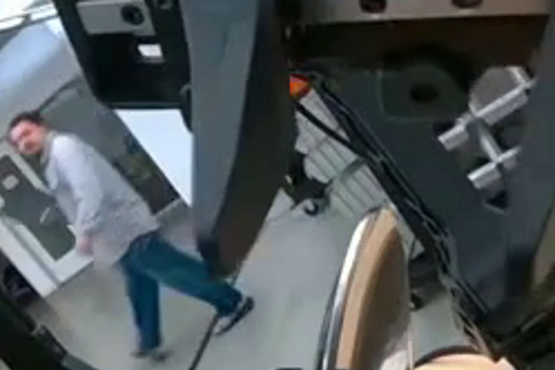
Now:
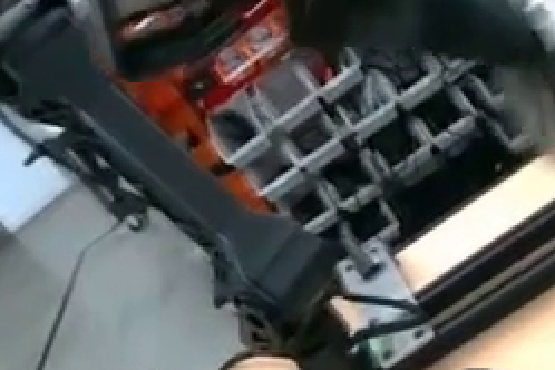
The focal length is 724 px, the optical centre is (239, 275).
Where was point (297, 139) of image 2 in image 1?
[497, 133]
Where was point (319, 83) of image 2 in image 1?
[528, 76]
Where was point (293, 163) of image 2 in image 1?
[490, 158]
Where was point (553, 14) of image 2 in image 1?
moved
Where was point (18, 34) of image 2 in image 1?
hidden
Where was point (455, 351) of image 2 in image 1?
out of view
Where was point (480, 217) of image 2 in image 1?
out of view
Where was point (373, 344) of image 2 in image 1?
out of view
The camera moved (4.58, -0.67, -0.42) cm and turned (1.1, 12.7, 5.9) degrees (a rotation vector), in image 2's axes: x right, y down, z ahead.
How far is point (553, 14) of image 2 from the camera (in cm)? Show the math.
Same point in image 1: it moved, so can't triangulate
Estimated depth ≈ 17.8 cm
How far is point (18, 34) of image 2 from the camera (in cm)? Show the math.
Same point in image 1: hidden, so can't triangulate
Estimated depth ≈ 51.2 cm
